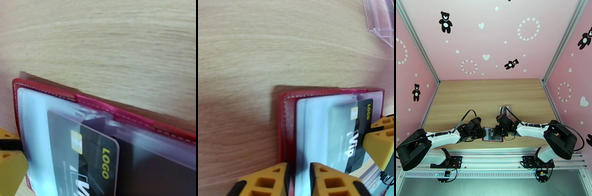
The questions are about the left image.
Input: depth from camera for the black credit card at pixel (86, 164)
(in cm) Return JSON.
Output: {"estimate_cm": 9.4}
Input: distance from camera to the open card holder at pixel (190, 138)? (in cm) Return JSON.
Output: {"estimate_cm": 6.6}
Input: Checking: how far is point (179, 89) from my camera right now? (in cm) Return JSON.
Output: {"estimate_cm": 6.9}
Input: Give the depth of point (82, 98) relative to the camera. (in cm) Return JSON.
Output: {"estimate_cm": 9.6}
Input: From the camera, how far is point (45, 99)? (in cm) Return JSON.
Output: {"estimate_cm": 10.9}
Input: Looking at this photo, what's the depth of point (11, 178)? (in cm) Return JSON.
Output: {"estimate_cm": 10.9}
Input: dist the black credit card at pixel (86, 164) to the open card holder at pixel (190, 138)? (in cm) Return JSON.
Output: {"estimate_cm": 5.4}
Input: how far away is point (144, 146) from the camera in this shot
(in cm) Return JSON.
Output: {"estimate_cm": 7.7}
